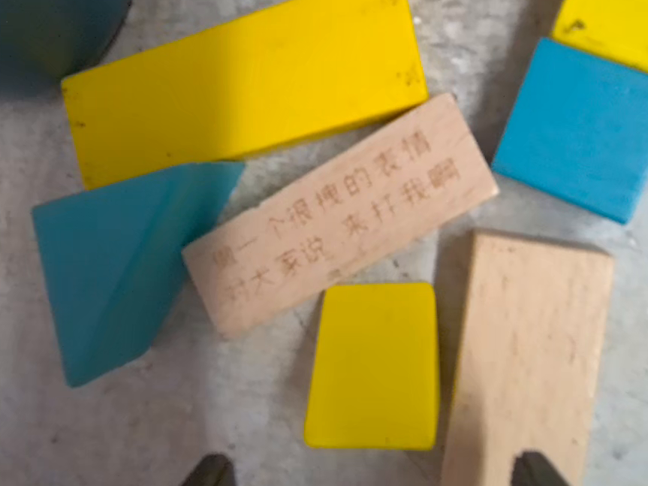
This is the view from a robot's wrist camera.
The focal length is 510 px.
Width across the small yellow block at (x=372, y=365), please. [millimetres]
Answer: 29 millimetres.
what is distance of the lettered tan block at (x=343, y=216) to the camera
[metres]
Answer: 0.116 metres.
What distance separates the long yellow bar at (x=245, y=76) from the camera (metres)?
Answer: 0.119 metres.
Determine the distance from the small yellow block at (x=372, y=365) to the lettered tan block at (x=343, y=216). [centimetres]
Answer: 3.3 centimetres.
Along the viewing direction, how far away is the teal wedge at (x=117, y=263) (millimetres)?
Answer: 110 millimetres.
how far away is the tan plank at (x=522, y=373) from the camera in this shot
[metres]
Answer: 0.110 metres.
